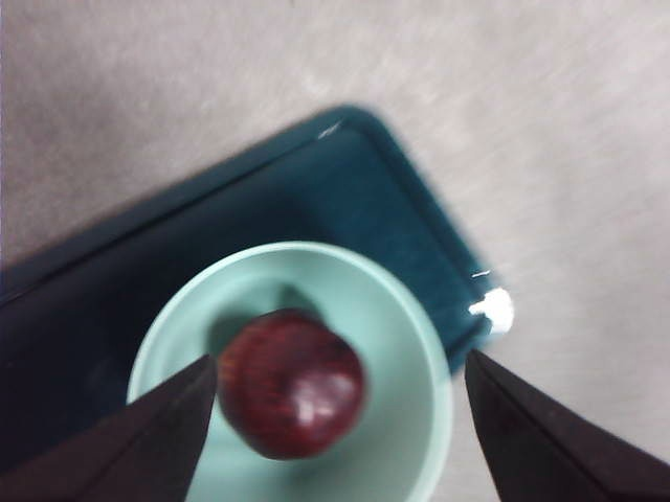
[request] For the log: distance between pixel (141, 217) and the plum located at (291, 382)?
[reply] ~0.115 m
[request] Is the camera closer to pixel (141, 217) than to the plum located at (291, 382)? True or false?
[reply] false
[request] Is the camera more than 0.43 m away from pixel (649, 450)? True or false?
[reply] false
